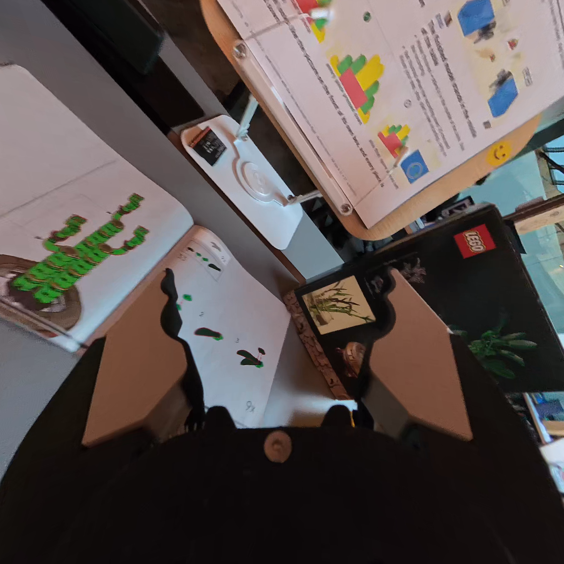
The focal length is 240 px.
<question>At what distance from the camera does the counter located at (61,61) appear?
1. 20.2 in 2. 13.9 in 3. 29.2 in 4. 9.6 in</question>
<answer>4</answer>
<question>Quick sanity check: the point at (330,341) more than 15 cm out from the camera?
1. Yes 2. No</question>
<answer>1</answer>
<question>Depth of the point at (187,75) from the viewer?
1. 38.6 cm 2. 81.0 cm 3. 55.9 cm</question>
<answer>1</answer>
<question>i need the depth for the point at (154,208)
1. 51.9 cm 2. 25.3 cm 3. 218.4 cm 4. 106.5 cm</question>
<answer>2</answer>
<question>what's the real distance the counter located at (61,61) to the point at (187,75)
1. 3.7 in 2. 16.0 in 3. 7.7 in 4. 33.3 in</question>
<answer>3</answer>
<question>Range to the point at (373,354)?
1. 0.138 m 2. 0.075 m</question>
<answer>2</answer>
